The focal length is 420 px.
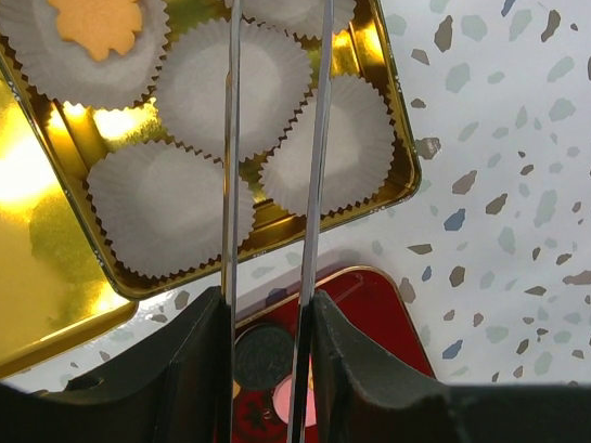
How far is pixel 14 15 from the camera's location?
0.635 ft

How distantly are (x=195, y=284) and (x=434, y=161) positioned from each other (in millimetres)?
175

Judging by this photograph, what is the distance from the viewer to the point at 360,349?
0.091m

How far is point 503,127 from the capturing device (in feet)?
0.926

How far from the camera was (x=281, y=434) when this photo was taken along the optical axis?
0.306 metres

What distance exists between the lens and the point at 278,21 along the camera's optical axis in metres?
0.219

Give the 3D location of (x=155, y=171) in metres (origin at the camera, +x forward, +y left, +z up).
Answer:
(0.233, 0.077, 0.028)

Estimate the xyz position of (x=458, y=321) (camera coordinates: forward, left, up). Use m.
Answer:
(0.314, -0.121, -0.074)

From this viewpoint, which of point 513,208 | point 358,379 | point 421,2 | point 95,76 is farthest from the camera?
point 513,208

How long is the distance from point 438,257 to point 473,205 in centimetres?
4.3

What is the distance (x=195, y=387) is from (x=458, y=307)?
10.40 inches

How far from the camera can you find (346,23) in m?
0.214

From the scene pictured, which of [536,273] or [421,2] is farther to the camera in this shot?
[536,273]

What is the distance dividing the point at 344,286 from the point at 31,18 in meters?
0.229

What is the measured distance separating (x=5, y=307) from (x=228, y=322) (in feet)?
0.627

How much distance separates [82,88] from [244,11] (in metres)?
0.089

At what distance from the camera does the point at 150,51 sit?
0.214 meters

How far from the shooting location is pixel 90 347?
0.876 ft

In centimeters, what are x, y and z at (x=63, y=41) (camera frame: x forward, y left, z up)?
(20.2, 11.2, 8.7)

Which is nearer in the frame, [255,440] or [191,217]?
[191,217]

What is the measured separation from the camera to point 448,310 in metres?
0.310

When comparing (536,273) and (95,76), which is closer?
(95,76)

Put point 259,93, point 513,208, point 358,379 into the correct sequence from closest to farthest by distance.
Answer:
point 358,379
point 259,93
point 513,208
